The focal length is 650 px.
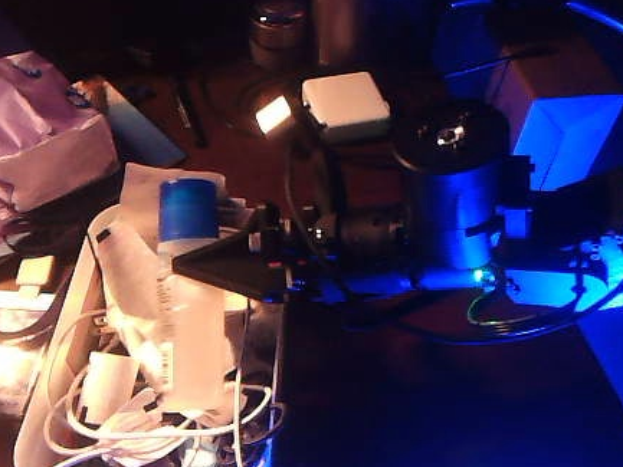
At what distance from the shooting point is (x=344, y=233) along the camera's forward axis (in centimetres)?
38.9

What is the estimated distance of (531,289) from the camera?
14.06 inches

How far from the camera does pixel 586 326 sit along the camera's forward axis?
1412 mm

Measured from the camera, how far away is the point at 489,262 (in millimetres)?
356

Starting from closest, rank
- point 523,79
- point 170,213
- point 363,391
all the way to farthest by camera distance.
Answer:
point 170,213, point 363,391, point 523,79

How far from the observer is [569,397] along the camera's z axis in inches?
20.53

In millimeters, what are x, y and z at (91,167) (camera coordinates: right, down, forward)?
(-195, -59, 597)

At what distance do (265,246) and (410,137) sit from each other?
0.358 feet

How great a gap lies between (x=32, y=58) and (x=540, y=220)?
49.5 cm

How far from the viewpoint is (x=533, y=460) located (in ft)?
1.603

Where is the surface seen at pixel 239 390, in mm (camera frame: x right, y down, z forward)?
(-46, 102, 430)

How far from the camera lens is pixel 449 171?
31.8 centimetres

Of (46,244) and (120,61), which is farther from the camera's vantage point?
(120,61)

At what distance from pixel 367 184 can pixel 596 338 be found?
972 millimetres

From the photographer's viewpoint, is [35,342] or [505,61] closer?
[35,342]

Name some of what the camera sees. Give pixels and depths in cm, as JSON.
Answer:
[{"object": "glue", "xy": [190, 309], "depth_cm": 43.4}, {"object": "purple packet", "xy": [17, 135], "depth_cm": 55.3}, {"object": "box", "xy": [53, 394], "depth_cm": 43.4}]

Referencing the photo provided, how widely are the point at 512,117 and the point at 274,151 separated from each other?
0.286m

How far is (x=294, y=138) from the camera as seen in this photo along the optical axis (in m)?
0.428
